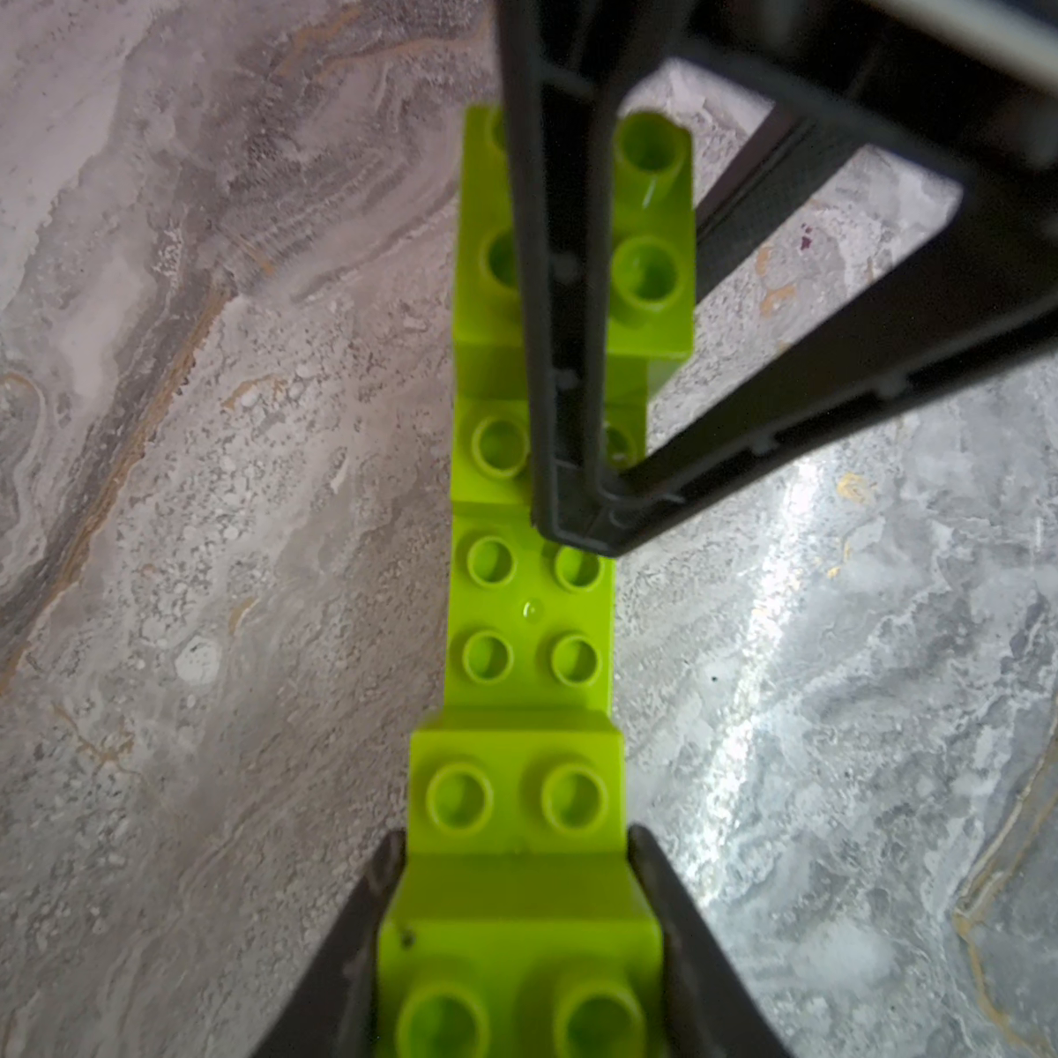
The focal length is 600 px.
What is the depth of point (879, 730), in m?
0.15
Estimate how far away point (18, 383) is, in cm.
14.5
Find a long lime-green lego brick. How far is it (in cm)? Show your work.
Pixel: (517, 942)
Edge pixels: (378, 956), (662, 956)
Size in the image = 662 - 378 = 284 px
Physical size: about 3.2 cm
Distance = focal length * physical size / size in the image = 600 * 3.2 / 284 = 6.8 cm
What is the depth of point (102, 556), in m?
0.14
